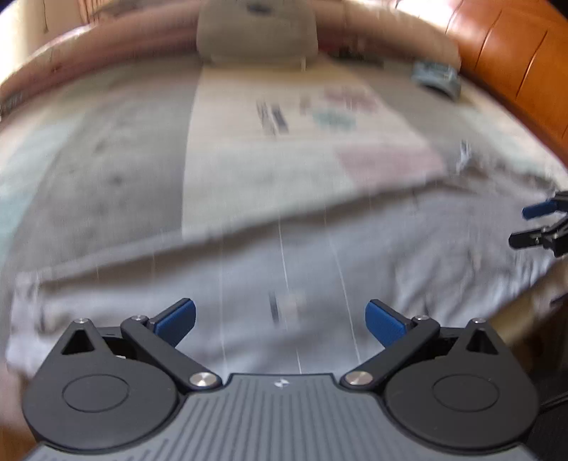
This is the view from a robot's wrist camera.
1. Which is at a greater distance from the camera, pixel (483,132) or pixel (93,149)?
Pixel (483,132)
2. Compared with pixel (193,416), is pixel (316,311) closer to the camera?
No
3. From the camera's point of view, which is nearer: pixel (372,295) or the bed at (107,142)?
Pixel (372,295)
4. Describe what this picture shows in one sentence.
A dark robot gripper is held over a bed with a patterned cover, with a grey cloth lying across it and part of another gripper visible at the right edge.
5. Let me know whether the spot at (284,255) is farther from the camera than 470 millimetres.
No
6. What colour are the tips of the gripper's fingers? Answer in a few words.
Bright blue
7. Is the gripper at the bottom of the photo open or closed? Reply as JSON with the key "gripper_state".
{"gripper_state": "open"}
